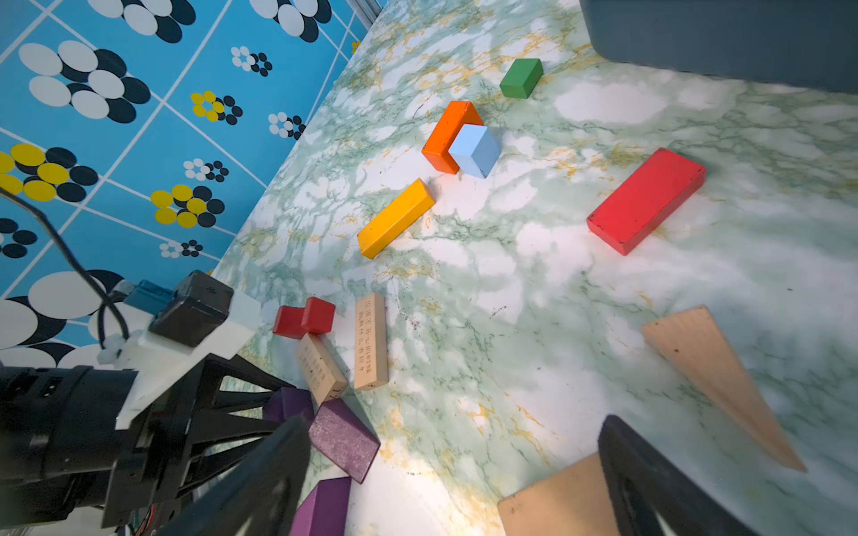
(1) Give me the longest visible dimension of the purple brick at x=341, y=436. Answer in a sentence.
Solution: The length of the purple brick at x=341, y=436 is about 5.7 cm.
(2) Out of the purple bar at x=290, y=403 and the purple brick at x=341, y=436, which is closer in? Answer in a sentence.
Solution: Of the purple brick at x=341, y=436 and the purple bar at x=290, y=403, the one nearer the lens is the purple brick.
